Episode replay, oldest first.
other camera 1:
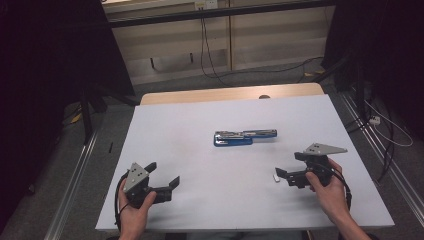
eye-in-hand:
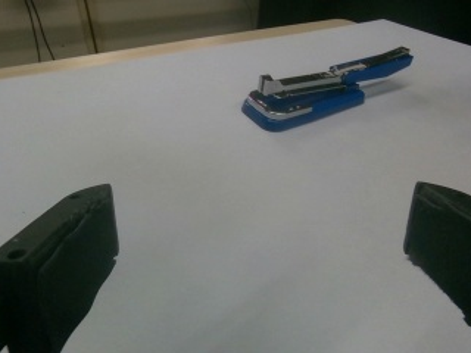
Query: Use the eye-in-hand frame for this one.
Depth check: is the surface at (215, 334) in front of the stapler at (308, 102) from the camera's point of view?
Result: Yes.
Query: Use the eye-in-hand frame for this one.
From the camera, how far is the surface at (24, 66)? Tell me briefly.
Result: About 42.7 centimeters from the camera.
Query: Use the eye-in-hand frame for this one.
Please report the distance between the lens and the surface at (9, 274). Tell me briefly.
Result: Close to 5.7 centimeters.
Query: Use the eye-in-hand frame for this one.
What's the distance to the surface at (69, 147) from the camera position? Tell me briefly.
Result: 26.0 centimeters, roughly.
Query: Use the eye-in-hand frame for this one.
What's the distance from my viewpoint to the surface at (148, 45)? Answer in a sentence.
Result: It's roughly 151.8 centimeters from the lens.
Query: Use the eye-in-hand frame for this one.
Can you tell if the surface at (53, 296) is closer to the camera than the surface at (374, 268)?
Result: Yes.
